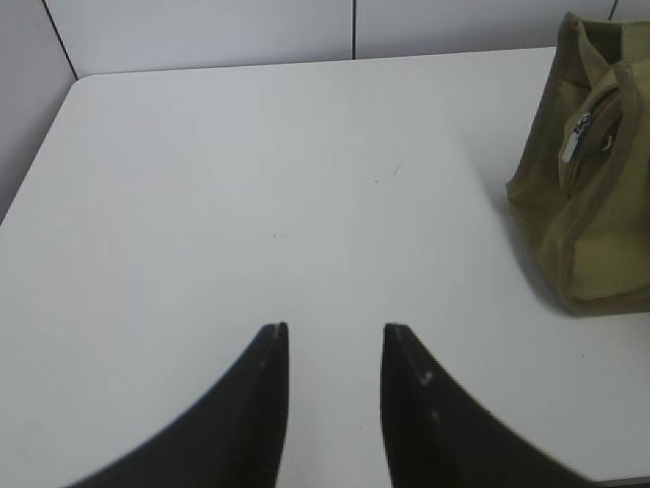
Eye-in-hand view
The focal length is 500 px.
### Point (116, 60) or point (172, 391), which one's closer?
point (172, 391)

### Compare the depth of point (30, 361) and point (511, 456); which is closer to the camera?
point (511, 456)

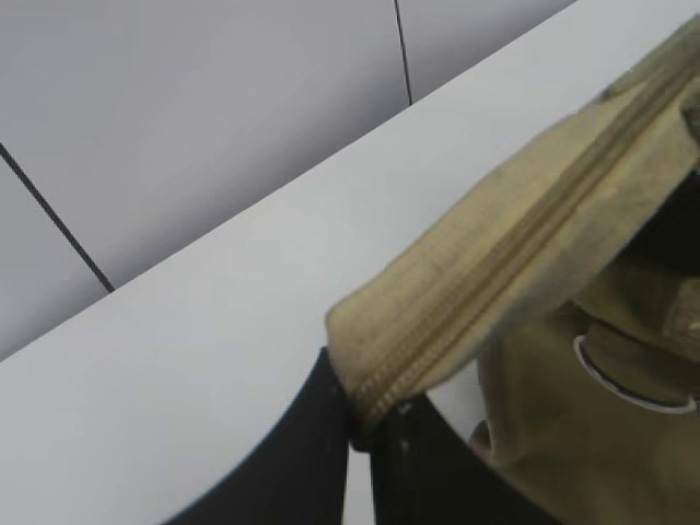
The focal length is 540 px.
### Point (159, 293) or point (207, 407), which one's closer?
point (207, 407)

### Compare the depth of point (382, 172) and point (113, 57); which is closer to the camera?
point (113, 57)

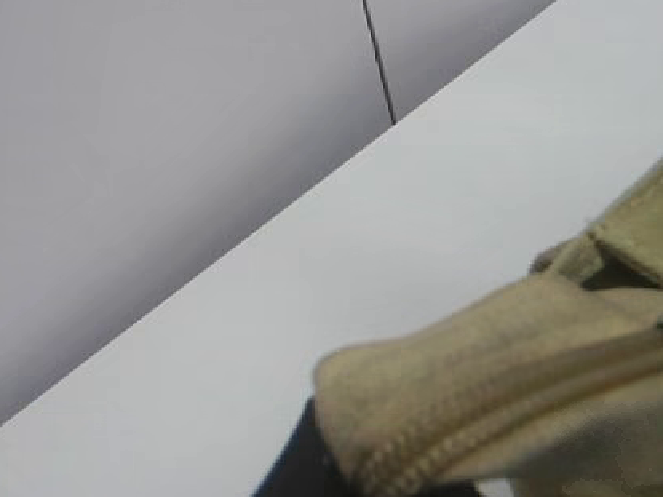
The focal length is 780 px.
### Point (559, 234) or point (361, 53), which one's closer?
point (559, 234)

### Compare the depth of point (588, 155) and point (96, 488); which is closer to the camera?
point (96, 488)

